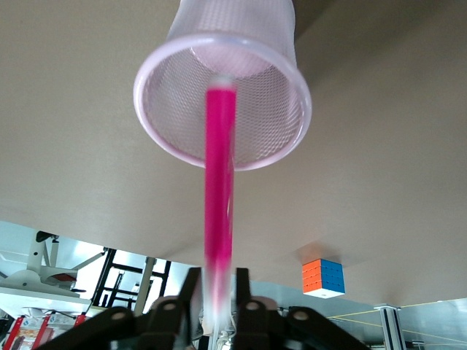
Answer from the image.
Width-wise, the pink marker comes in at 1.3 cm.
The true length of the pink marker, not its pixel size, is 12.9 cm.
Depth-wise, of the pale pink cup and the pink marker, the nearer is the pink marker.
